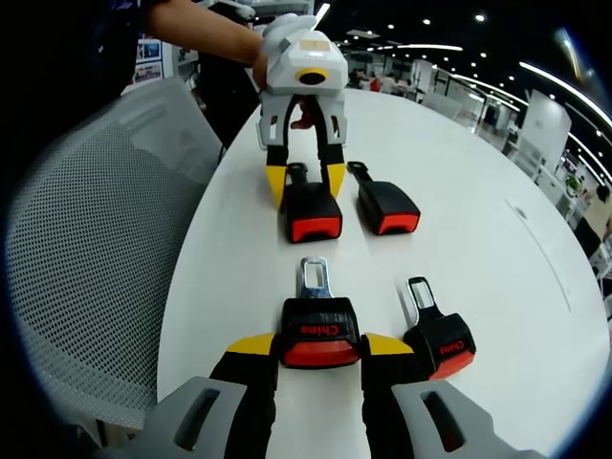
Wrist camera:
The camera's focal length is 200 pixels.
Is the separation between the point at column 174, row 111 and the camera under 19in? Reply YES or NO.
YES.

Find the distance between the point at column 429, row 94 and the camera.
1252mm.

